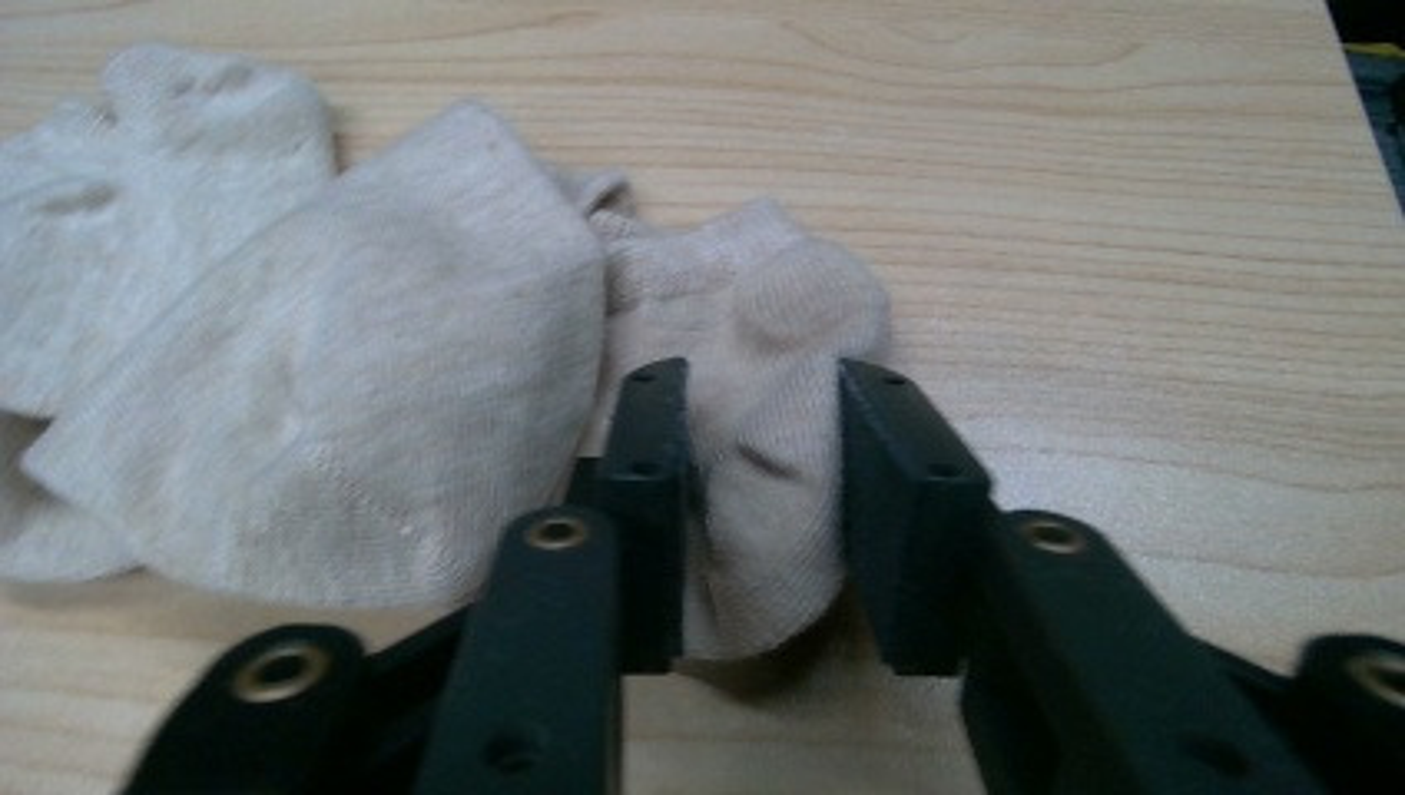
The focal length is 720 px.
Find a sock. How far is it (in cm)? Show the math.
Position in the image: (309, 442)
Opposite edges: (187, 577), (575, 212)
Size in the image = √((575 - 187)² + (577 - 212)²) = 533 px
Real size ≈ 6.8 cm
Depth = focal length · real size / size in the image = 720 · 6.8 / 533 = 9.2 cm
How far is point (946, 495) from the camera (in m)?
0.071
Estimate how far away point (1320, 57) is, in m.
0.150
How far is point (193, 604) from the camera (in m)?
0.109
